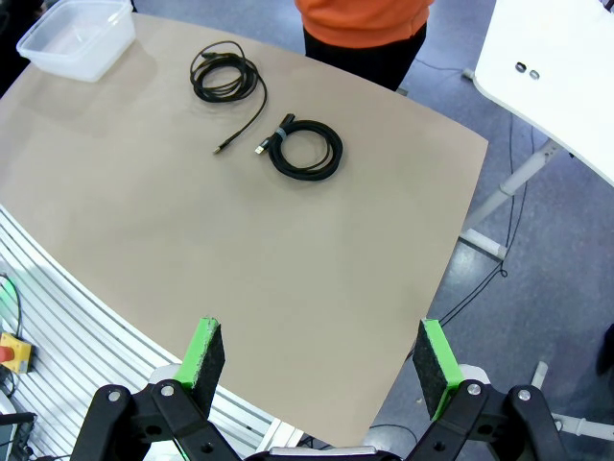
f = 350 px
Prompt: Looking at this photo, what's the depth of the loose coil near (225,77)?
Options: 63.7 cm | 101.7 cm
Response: 63.7 cm

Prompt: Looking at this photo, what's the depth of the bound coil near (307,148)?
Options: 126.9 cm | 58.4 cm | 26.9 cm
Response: 58.4 cm

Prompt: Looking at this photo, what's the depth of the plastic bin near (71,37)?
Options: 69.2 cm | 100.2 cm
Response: 69.2 cm

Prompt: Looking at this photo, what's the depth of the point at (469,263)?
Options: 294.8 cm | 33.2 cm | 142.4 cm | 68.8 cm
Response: 142.4 cm

